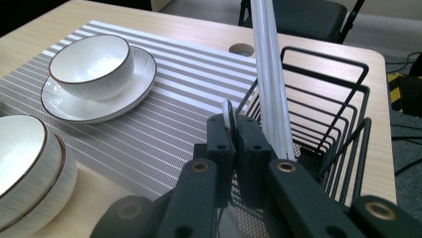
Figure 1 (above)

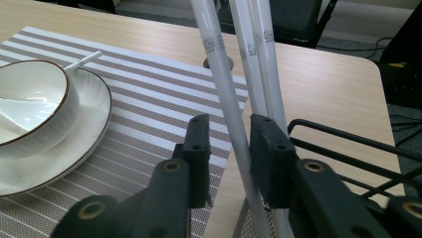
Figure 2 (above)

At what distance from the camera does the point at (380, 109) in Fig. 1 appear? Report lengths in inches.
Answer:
Close to 12.5 in.
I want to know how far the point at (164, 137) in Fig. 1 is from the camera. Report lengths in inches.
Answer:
Around 12.0 in.
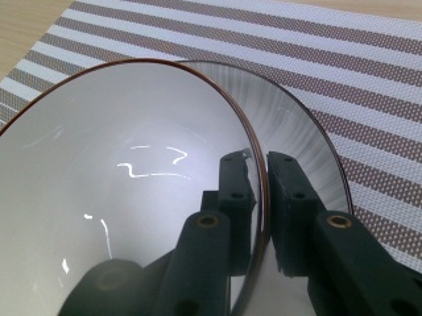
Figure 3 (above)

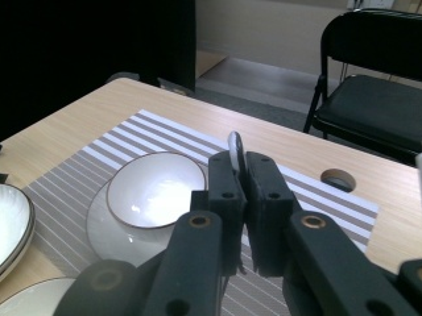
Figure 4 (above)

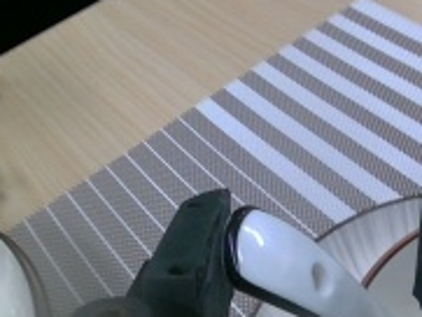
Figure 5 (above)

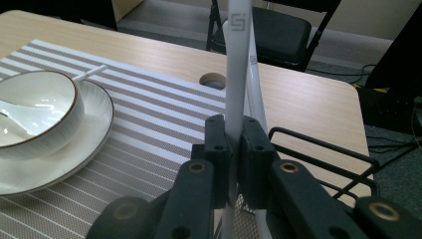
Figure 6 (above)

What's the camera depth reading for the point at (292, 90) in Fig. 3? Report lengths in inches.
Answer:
The point at (292, 90) in Fig. 3 sits about 6.9 in away.
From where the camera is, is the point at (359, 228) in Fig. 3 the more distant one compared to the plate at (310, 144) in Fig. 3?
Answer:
No
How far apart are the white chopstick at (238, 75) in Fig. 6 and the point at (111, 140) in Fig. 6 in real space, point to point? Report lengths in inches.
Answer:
About 10.6 in apart.
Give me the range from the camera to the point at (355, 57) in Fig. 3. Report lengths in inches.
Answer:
6.8 in from the camera.
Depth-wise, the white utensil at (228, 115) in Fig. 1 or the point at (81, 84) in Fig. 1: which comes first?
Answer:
The closer one is the white utensil at (228, 115) in Fig. 1.
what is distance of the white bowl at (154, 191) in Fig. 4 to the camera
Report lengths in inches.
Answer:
Looks like 14.4 in.
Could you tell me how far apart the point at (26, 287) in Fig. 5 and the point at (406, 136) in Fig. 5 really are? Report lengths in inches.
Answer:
roughly 7.7 in
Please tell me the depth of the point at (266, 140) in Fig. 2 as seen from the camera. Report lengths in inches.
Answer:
It's roughly 3.1 in from the lens.
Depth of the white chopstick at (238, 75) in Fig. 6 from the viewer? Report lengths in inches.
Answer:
Around 3.1 in.
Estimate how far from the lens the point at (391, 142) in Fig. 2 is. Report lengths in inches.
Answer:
Roughly 10.5 in from the viewpoint.
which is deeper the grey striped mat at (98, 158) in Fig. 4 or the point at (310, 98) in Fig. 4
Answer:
The point at (310, 98) in Fig. 4 is deeper.
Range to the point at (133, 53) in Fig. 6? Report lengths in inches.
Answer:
The camera is 16.9 in from the point at (133, 53) in Fig. 6.
